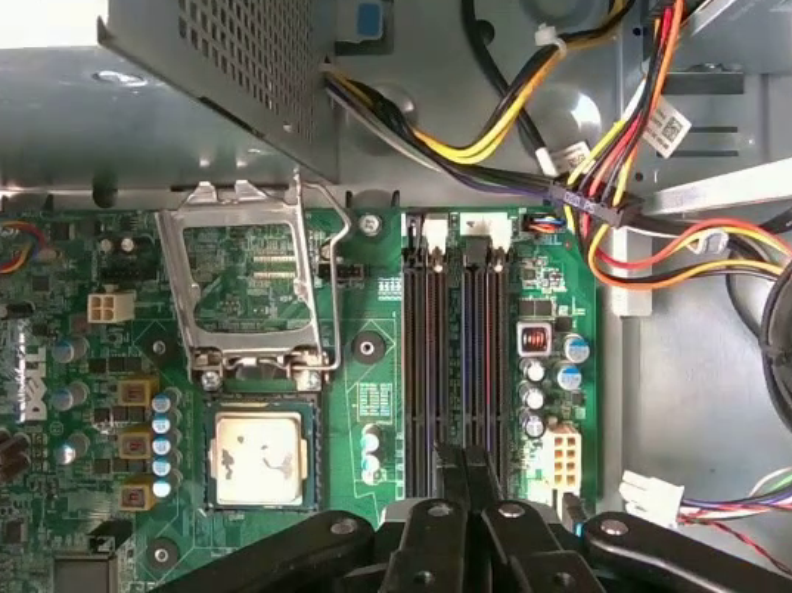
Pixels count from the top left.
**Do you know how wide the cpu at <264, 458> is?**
3.4 centimetres.

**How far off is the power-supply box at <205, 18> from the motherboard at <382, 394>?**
14.5 centimetres.

